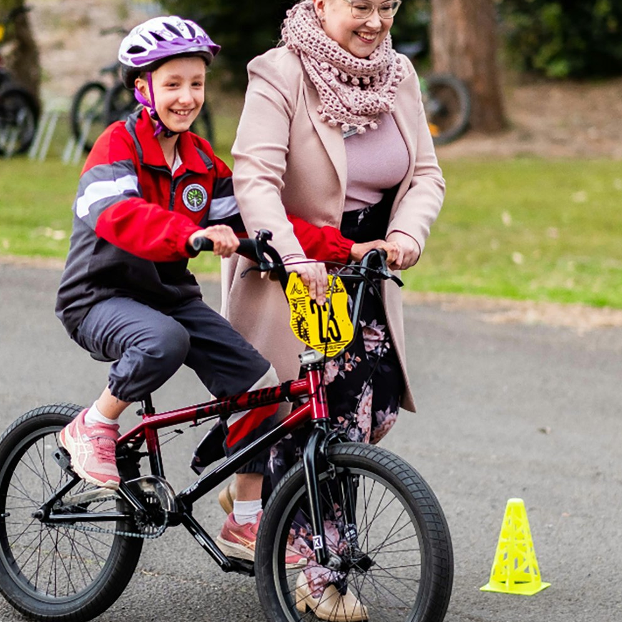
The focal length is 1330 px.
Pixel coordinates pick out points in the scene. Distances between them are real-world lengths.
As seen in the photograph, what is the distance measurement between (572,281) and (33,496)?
682 centimetres

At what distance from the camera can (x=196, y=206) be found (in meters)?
3.99

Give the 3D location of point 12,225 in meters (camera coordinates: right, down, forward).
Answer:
(-2.67, -0.76, 11.85)

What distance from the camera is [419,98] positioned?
4.29 m

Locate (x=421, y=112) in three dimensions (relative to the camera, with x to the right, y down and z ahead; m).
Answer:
(0.36, -0.65, 4.37)

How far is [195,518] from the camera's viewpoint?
5490mm

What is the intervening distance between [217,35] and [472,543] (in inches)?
779

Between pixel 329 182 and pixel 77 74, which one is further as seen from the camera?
pixel 77 74

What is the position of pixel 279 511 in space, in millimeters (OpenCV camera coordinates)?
(-90, 574, 3805)

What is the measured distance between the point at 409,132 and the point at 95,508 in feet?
5.12

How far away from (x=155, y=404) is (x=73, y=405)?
285 cm

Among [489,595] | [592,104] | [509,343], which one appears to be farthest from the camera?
[592,104]

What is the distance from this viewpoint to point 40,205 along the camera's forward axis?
1294cm

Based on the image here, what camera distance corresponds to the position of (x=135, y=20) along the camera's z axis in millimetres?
25638

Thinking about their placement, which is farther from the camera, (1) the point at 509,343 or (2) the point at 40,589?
(1) the point at 509,343

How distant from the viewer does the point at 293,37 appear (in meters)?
4.12

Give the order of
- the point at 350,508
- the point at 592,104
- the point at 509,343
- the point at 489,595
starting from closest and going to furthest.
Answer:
the point at 350,508, the point at 489,595, the point at 509,343, the point at 592,104

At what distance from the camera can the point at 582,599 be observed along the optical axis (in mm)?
4625

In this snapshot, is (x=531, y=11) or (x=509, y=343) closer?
(x=509, y=343)

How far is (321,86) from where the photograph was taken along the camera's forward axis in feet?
13.4

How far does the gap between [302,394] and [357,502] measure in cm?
37

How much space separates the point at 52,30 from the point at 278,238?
23337 mm

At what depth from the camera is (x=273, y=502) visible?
12.5 ft
